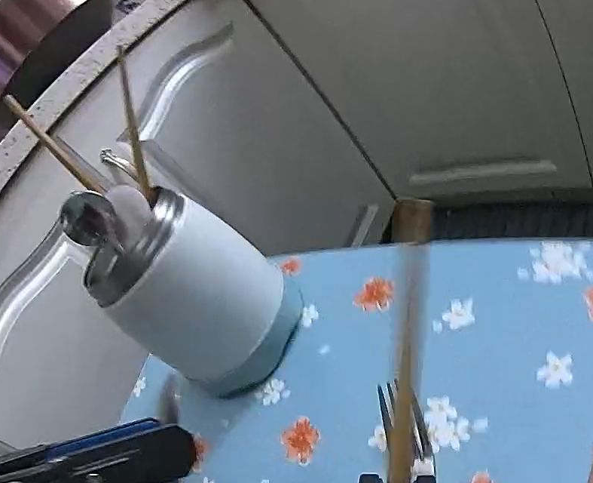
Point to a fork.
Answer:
(423, 444)

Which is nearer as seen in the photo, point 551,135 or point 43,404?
point 43,404

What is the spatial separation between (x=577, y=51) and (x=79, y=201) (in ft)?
2.283

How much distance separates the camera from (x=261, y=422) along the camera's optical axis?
288 mm

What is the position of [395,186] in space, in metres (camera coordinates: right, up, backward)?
(0.222, 0.131, -1.064)

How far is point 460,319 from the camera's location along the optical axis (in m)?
0.245

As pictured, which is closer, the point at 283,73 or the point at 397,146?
the point at 283,73

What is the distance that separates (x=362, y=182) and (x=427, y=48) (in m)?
0.358

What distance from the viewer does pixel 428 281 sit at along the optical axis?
27.8 cm

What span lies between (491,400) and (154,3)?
0.710 meters

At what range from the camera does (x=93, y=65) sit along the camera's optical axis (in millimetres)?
569

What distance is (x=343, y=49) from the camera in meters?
0.814

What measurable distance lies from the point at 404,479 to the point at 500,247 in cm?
19.3

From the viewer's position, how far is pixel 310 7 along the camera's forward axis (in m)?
0.763

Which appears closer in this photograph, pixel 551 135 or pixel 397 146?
pixel 551 135

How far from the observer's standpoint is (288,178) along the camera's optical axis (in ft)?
2.807

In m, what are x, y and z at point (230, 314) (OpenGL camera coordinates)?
(-0.042, -0.044, -0.286)

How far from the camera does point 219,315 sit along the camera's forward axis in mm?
283

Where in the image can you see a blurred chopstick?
(409,349)
